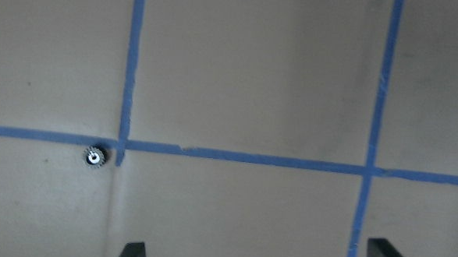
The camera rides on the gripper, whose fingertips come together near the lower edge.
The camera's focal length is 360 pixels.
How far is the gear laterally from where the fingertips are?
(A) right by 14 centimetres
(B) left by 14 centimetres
B
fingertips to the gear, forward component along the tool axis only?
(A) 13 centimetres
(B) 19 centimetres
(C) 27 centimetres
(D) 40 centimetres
B
